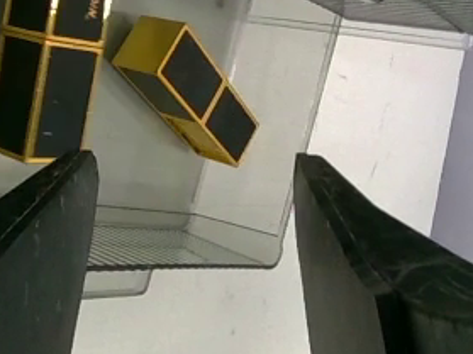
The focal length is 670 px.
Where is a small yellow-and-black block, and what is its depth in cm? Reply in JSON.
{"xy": [163, 58], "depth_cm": 24.2}
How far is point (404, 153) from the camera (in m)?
0.529
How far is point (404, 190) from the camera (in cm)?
54.6
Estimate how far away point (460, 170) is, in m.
0.676
